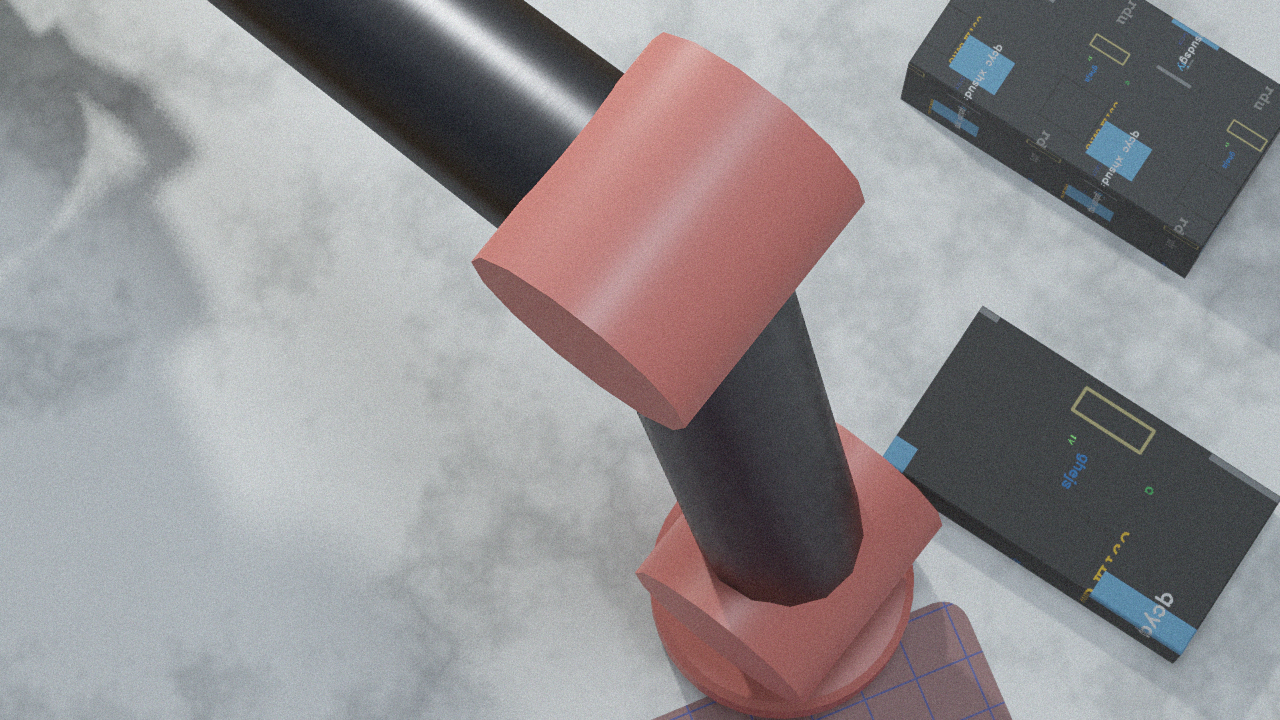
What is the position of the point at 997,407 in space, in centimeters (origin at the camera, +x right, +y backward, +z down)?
(17.0, -201.4, 2.3)

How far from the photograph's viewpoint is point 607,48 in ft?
6.85

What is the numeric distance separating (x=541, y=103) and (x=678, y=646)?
55.0cm

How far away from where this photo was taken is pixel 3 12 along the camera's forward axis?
2.09m

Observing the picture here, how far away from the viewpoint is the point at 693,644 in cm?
199.3

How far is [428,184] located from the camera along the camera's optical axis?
2075 mm

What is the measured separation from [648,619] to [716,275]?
603 millimetres

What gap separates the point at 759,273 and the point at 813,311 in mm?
603

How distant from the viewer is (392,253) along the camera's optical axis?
2.07 m

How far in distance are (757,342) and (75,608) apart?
60.5 centimetres

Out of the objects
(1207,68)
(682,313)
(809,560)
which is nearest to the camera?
(682,313)

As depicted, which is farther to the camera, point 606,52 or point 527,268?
point 606,52

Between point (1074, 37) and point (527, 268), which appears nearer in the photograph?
point (527, 268)

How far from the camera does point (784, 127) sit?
145.3 cm

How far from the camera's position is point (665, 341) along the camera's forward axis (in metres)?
1.44

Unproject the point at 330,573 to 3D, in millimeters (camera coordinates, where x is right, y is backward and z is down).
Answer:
(-149, -2036, 103)

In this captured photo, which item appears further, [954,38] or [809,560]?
[954,38]

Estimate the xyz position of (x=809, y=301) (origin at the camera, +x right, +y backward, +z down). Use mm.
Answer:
(82, -2063, -28)

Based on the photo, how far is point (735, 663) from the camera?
1936 mm

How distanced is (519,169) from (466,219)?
1.909ft

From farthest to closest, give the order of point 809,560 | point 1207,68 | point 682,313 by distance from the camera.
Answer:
point 1207,68 → point 809,560 → point 682,313

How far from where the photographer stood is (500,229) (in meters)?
1.48

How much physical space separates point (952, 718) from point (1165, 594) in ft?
0.39
